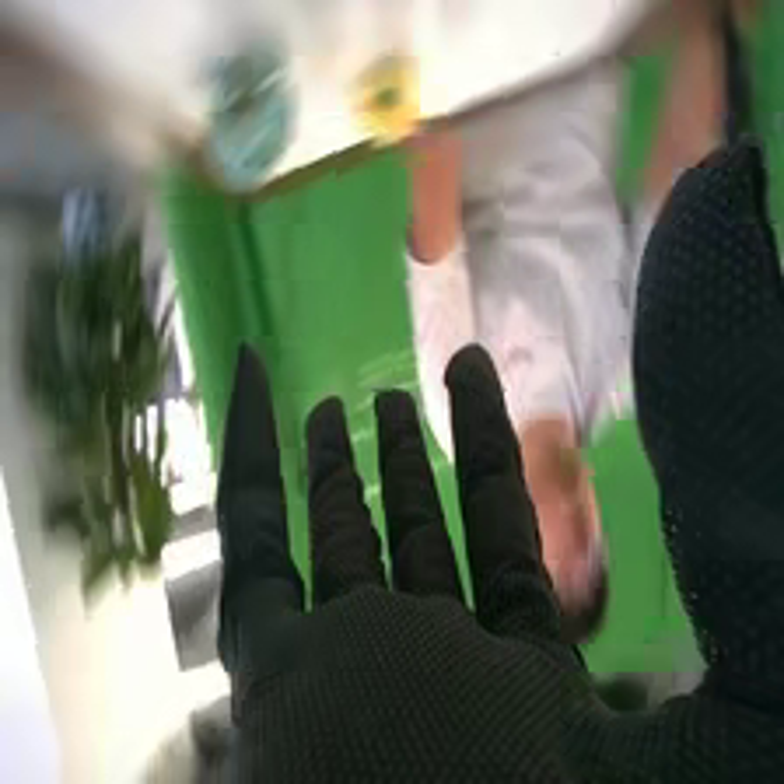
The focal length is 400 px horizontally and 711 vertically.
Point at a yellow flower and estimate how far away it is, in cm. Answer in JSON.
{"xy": [386, 92], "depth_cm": 23.5}
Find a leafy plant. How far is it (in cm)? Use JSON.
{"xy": [96, 355], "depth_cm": 208.4}
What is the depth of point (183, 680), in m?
2.907
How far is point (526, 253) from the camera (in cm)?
69.6
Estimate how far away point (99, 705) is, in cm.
219.8
